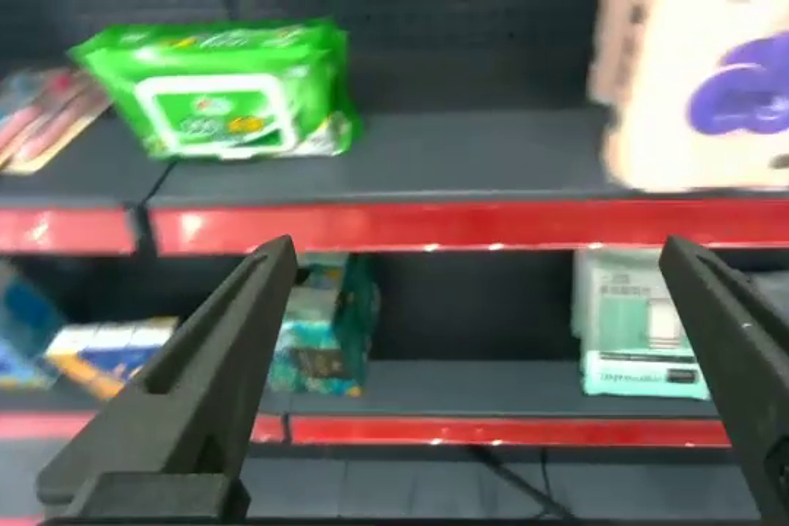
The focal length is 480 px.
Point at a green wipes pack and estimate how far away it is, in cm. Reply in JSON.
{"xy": [227, 89], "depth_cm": 37.4}
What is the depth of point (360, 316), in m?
0.679
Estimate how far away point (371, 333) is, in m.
0.732
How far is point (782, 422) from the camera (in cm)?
8.0
